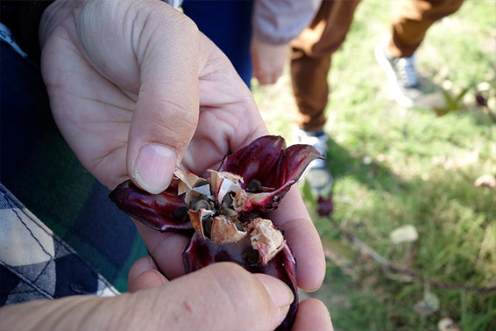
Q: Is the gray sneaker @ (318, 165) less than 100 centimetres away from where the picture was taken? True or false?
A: false
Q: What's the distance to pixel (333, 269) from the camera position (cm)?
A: 132.5
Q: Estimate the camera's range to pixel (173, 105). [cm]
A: 66.5
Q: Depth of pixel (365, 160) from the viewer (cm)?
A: 157.4
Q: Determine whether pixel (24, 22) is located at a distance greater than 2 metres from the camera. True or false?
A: false
